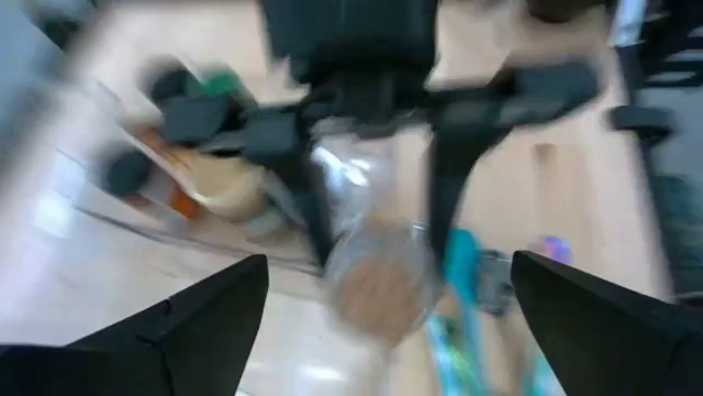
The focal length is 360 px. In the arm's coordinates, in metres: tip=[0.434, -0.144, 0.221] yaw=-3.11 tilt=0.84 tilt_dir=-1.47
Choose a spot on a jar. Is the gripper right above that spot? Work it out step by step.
Jar: at (378, 279)
Going straight down, the gripper lands at: (387, 286)
Offset right in the picture ≈ -0.003 m
Offset up in the picture ≈ 0.002 m
Picture right, in the arm's axes = (cos(yaw), sin(yaw)) = (cos(-3.11), sin(-3.11)) = (-1.000, -0.032)
Picture up, in the arm's axes = (-sin(yaw), cos(yaw)) = (0.032, -1.000)
Move = offset right × picture right + offset up × picture up = -0.003 × (-1.000, -0.032) + 0.002 × (0.032, -1.000) = (0.003, -0.002) m
New position = tip + move = (0.434, -0.144) + (0.003, -0.002) = (0.437, -0.146) m
Distance to move = √(0.003² + (-0.002)²) = 0.004 m
Lined up (within 0.02 m)? 0.004 < 0.02, so yes
